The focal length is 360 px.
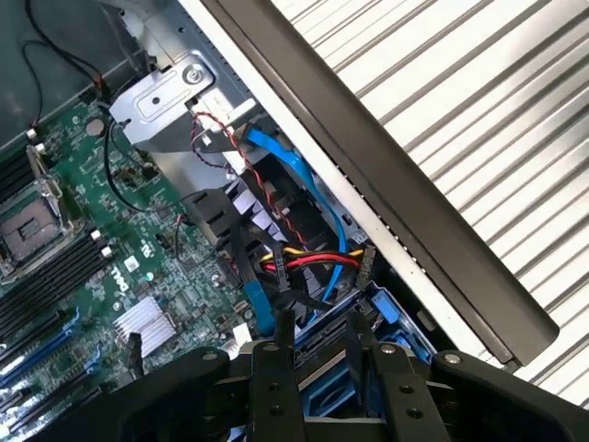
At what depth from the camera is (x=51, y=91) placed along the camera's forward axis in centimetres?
36.7

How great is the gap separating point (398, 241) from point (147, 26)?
0.926ft

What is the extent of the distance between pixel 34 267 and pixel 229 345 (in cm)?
23.7

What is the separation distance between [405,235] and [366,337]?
8.0cm

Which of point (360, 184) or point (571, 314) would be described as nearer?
point (360, 184)

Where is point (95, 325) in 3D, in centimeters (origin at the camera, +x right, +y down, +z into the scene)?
(-19.4, 9.8, 35.1)

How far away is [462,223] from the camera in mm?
190

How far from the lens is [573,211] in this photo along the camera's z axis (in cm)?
35.4

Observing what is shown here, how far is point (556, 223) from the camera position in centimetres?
35.4

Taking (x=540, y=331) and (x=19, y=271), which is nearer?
(x=540, y=331)

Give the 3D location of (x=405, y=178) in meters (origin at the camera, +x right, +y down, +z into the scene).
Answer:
(0.060, -0.025, 0.194)

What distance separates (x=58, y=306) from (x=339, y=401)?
0.977 feet

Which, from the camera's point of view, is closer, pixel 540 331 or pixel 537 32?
pixel 540 331

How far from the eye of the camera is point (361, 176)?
198 millimetres

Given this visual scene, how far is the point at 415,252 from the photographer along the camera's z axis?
0.19m

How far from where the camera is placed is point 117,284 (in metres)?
0.36

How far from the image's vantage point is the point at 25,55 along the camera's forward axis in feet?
1.05
